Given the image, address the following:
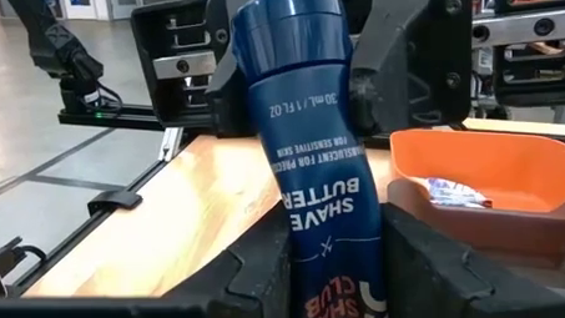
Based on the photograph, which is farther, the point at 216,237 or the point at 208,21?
the point at 216,237

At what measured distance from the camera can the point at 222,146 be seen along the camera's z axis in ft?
2.147

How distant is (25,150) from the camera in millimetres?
2651

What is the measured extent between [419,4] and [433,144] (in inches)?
15.82

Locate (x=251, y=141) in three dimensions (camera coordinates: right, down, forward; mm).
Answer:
(-51, -30, 675)

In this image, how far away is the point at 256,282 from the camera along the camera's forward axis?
6.4cm

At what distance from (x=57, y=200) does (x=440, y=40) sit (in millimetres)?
2299

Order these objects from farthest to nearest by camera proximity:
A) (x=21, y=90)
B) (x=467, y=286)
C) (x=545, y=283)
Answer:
(x=21, y=90), (x=545, y=283), (x=467, y=286)

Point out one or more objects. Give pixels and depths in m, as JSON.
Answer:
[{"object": "dark blue packet", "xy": [313, 157], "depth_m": 0.091}, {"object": "orange bin", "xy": [503, 176], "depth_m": 0.493}]

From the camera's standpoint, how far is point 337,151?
0.091 meters

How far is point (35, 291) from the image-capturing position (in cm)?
36.8

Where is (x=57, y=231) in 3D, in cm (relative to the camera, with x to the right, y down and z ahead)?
(-100.4, 32.3, 183.1)

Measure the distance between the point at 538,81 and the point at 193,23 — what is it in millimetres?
147

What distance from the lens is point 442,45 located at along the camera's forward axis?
0.135 meters

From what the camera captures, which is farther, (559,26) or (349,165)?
(559,26)

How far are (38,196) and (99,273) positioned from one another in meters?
2.039

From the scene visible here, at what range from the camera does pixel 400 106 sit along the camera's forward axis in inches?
4.66

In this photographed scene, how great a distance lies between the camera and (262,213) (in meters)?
0.478
